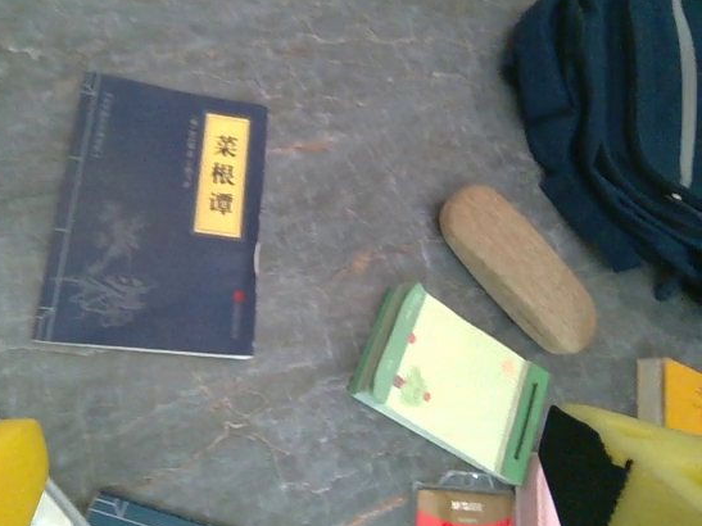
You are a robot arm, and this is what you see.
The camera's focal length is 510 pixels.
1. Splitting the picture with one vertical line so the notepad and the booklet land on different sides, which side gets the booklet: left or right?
left
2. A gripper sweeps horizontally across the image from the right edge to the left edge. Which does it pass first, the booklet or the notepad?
the notepad
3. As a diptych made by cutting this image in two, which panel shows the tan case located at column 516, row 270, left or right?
right
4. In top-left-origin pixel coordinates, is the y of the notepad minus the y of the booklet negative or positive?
positive
